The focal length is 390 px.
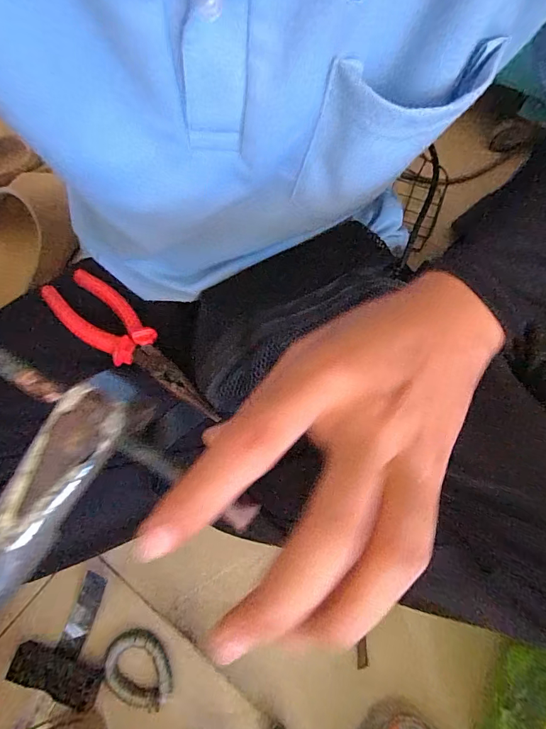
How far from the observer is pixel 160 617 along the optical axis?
1.392ft

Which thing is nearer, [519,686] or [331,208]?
[331,208]

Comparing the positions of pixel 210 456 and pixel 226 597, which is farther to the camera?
pixel 226 597

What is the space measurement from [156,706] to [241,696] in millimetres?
85

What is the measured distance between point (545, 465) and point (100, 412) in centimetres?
35.6

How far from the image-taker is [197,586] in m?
0.439

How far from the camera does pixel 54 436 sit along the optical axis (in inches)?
5.39

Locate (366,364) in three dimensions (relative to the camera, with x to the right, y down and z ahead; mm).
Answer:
(35, 0, 146)

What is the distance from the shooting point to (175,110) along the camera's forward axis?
0.199 metres

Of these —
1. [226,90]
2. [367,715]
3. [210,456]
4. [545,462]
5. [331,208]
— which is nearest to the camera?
[210,456]

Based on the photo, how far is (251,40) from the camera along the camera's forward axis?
0.567ft

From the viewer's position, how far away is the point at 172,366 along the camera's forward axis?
334mm

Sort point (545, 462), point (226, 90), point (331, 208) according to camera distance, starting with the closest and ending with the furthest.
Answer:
1. point (226, 90)
2. point (331, 208)
3. point (545, 462)

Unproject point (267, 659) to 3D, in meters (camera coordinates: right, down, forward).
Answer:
(-0.007, 0.321, 0.425)

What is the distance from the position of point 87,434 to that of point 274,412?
6.8 centimetres

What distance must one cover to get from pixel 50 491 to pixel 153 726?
407 mm

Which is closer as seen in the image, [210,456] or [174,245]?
[210,456]

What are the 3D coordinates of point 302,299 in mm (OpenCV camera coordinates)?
(24, -53, 315)

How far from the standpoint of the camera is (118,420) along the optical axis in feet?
0.460

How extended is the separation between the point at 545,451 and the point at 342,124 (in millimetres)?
310

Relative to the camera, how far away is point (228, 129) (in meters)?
0.209

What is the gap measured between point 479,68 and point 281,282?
186 mm

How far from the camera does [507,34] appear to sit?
0.172 meters
